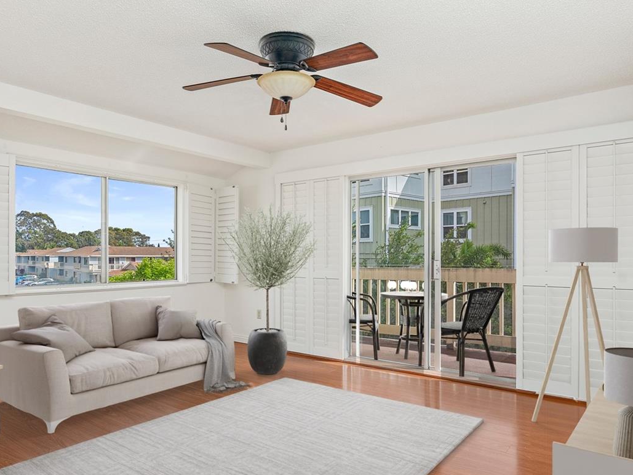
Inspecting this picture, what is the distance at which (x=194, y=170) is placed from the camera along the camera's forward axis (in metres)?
6.39

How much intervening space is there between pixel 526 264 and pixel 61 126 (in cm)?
457

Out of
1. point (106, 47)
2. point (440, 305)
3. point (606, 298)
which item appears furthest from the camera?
point (440, 305)

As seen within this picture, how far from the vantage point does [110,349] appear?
13.0 feet

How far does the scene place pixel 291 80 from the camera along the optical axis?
9.26 feet

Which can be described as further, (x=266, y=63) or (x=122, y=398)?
(x=122, y=398)

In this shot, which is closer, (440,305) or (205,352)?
(205,352)

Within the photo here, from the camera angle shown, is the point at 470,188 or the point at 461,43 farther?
the point at 470,188

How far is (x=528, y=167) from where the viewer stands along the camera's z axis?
4.41 metres

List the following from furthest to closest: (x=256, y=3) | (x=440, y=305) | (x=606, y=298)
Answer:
(x=440, y=305), (x=606, y=298), (x=256, y=3)

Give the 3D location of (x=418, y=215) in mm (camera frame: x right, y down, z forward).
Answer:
(1098, -231, 5206)

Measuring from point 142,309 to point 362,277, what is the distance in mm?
2582

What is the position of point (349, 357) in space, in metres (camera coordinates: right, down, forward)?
(0.39, 1.45, 5.59)

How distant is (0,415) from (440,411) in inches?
134

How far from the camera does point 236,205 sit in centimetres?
661

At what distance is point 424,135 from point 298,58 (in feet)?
8.04

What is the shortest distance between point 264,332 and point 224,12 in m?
3.17

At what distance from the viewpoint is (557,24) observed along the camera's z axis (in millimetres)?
2927

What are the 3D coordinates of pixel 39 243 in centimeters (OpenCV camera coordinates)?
(-290, 7, 479)

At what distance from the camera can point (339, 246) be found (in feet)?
18.3

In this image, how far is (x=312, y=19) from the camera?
2.80 m

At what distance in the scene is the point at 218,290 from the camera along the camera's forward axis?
22.1 ft

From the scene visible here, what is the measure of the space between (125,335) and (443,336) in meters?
3.16
